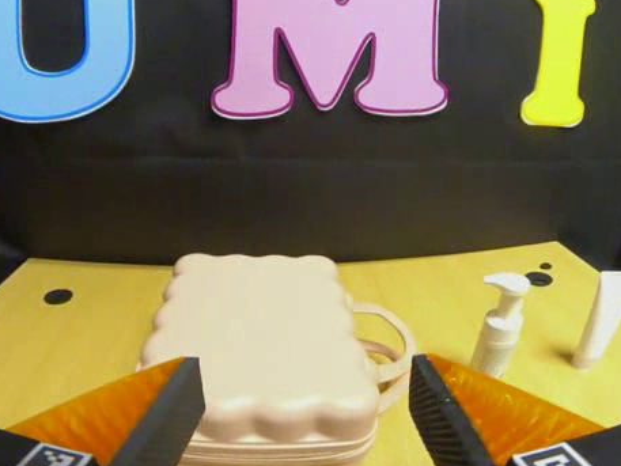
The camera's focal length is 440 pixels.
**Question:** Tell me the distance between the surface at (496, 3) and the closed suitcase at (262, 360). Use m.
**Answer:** about 0.657m

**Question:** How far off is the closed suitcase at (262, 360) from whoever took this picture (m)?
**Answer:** about 0.374m

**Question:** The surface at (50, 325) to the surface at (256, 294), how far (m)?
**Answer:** about 0.405m

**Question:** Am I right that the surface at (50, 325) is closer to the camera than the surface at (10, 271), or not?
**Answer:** yes

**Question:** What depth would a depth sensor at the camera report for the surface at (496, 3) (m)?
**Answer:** about 0.561m

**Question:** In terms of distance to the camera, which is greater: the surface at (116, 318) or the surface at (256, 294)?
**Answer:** the surface at (116, 318)

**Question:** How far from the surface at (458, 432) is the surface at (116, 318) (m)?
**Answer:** about 0.665m

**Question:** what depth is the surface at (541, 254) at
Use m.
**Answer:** about 0.840m

